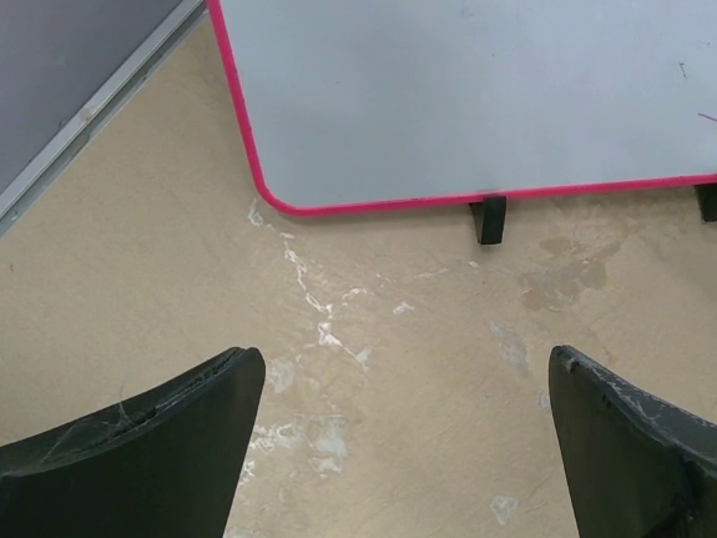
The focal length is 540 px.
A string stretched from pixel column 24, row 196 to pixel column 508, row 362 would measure 325 mm.
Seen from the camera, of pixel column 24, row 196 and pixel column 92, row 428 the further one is pixel column 24, row 196.
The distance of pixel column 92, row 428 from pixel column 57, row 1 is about 328 mm.
